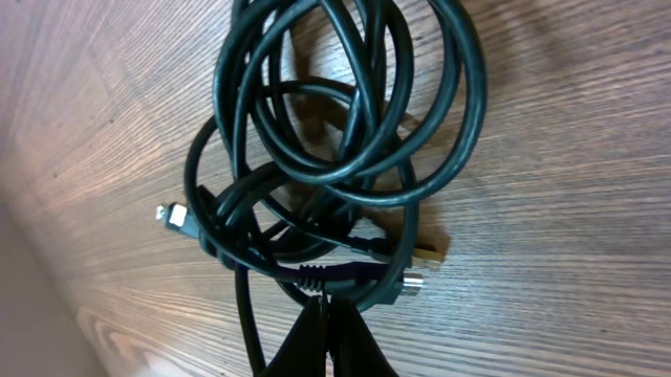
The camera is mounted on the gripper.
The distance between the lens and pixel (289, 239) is 16cm.
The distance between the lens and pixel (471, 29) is 9cm.
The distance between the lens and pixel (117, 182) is 31cm.
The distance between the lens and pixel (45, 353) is 67cm.
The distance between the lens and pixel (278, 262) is 16cm.
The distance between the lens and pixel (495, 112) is 12cm.
